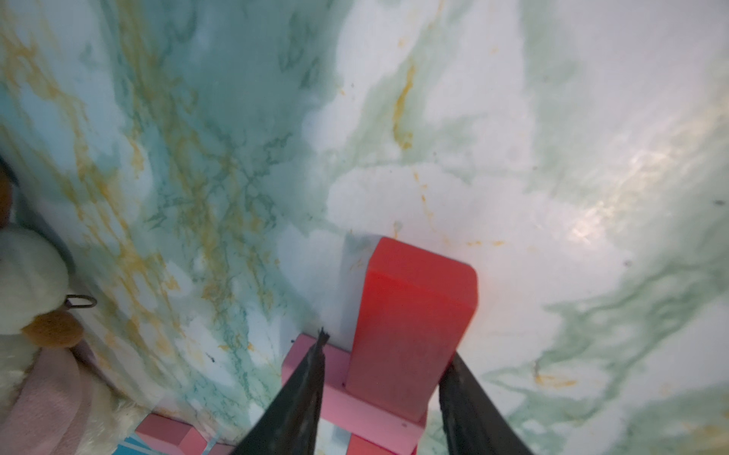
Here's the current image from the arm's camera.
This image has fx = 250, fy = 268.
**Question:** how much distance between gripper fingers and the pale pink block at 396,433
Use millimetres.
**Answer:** 30 millimetres.

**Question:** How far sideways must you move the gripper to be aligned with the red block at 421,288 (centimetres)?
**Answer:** 1.2 centimetres to the right.

